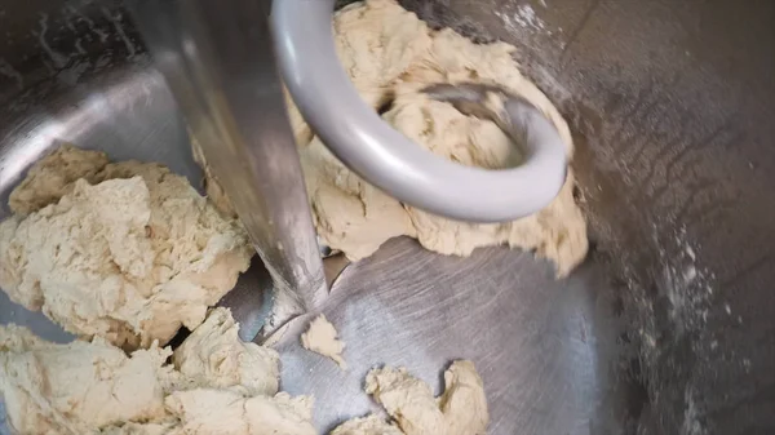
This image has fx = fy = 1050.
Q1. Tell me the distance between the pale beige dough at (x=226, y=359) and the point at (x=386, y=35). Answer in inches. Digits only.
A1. 11.0

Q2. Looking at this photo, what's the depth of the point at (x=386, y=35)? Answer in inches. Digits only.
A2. 32.6

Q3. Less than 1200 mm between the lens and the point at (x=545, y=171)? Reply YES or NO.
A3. YES

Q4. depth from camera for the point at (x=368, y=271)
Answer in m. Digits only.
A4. 0.874

